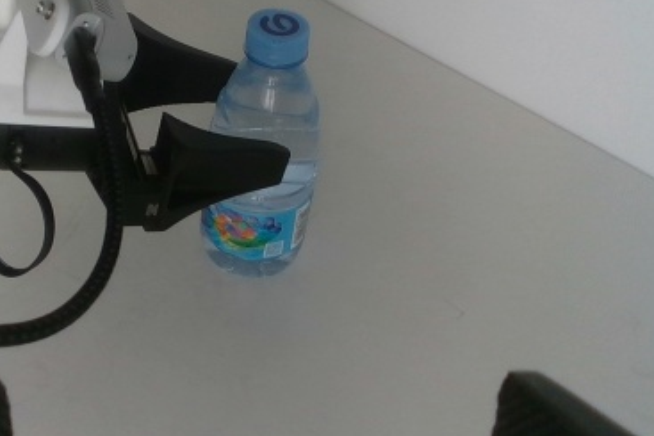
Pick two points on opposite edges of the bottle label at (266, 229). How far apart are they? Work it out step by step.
Physical size ≈ 5.8 cm
Edges: (206, 233), (303, 227)
Size in pixels = √((303 − 206)² + (233 − 227)²) = 97 px
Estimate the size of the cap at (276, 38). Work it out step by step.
Physical size ≈ 3.1 cm
Edges: (246, 38), (309, 38)
Size in pixels = 309 − 246 = 63 px
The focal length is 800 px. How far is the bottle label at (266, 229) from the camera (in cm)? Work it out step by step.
Distance from the camera = focal length × physical size ÷ size in pixels = 800 × 5.8 ÷ 97 = 47.8 cm
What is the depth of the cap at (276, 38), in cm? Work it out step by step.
Distance from the camera = focal length × physical size ÷ size in pixels = 800 × 3.1 ÷ 63 = 39.4 cm
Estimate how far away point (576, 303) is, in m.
0.50
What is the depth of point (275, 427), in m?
0.43
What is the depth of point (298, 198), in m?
0.45
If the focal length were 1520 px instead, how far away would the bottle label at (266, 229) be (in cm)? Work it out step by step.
Distance from the camera = focal length × physical size ÷ size in pixels = 1520 × 5.8 ÷ 97 = 90.9 cm
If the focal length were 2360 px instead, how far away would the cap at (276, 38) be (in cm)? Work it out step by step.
Distance from the camera = focal length × physical size ÷ size in pixels = 2360 × 3.1 ÷ 63 = 116.1 cm
